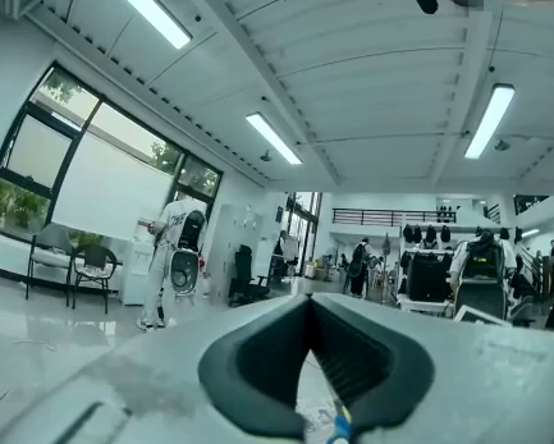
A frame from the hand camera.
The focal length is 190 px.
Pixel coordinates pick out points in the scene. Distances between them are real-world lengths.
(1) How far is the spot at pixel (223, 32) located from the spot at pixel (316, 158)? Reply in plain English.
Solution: ~2.20 m
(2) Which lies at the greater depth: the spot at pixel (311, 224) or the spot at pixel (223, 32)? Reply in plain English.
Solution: The spot at pixel (311, 224) is further away.
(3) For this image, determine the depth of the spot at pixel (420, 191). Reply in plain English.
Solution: 2.96 m or so.
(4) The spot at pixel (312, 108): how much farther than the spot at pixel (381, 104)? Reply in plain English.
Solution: 0.37 m behind.
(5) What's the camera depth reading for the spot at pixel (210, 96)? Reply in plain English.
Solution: That's 2.22 m.
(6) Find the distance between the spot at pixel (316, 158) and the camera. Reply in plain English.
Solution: That's 2.95 m.
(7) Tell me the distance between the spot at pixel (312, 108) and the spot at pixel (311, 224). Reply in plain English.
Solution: 3.31 m or so.
